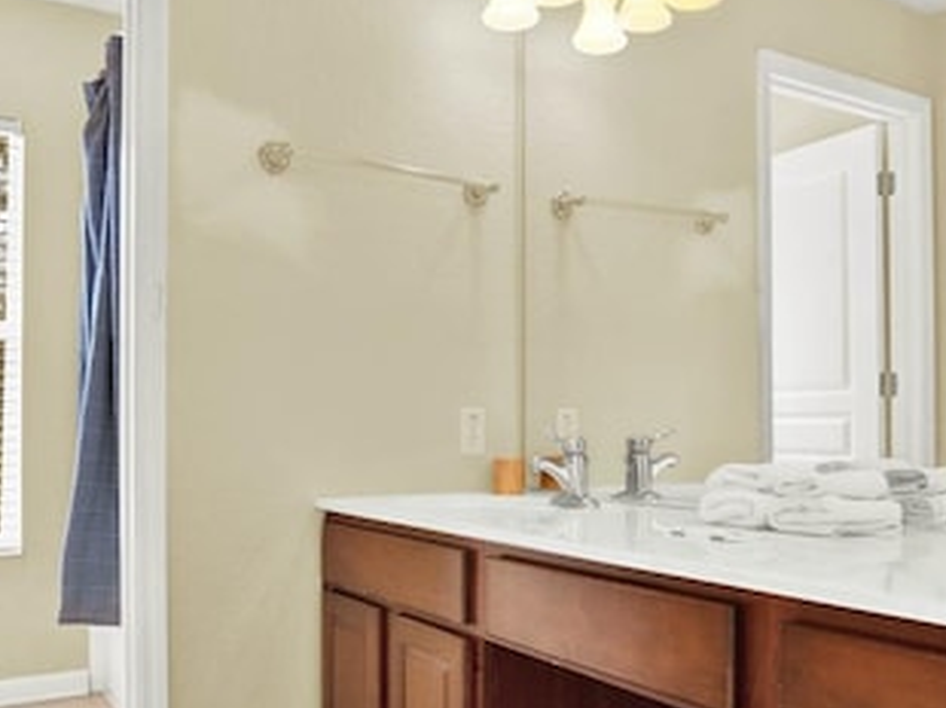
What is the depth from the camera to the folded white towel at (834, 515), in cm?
153.9
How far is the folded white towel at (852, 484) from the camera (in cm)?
156.2
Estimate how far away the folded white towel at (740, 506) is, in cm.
171.0
